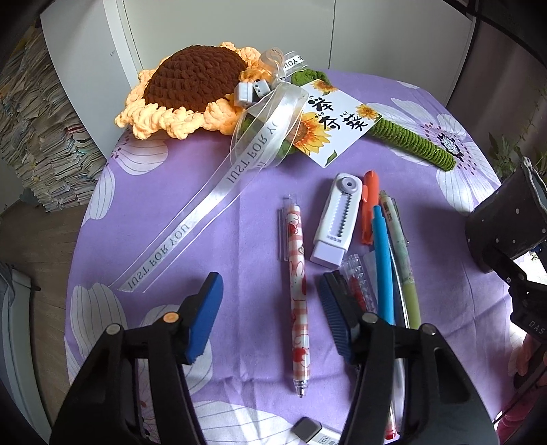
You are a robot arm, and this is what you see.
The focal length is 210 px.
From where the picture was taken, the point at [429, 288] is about 12.4 cm away.
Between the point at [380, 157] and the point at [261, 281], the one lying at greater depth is the point at [380, 157].
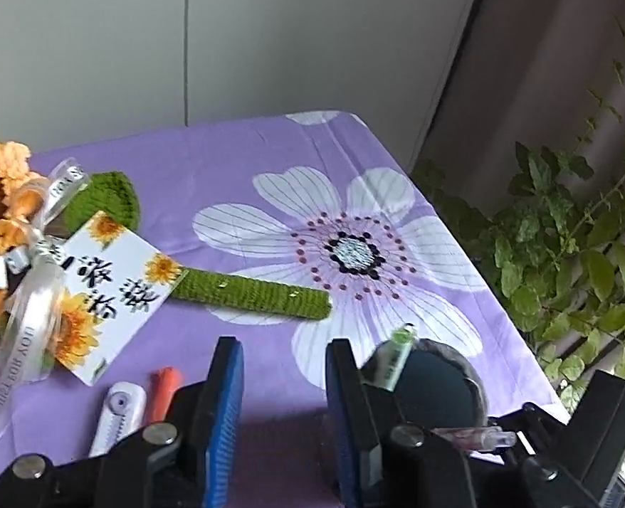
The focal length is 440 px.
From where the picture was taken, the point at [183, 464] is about 7.3 cm away.
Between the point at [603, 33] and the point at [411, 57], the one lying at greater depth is the point at [411, 57].
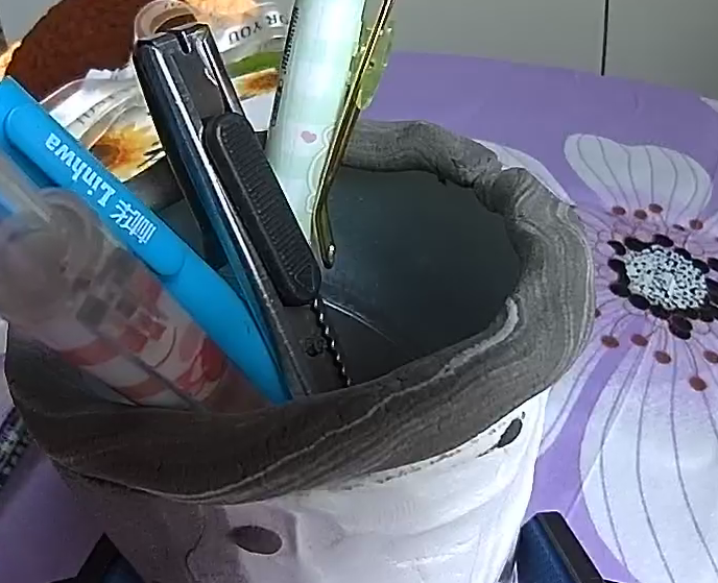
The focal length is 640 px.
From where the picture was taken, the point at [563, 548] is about 9.6 cm away.
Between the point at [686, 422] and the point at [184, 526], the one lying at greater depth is the point at [686, 422].
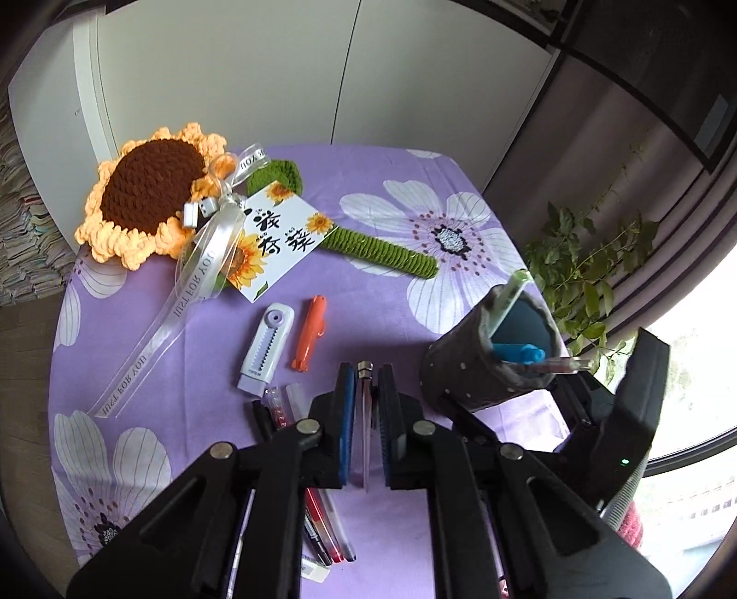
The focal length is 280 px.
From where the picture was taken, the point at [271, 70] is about 38.3 cm away.
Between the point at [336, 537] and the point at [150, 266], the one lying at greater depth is the point at [150, 266].
